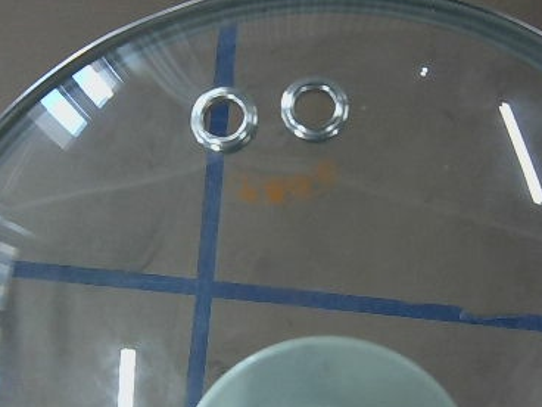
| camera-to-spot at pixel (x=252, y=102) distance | 0.215 m |
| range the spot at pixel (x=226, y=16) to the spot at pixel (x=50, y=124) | 0.057 m |
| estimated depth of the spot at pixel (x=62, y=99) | 0.191 m |
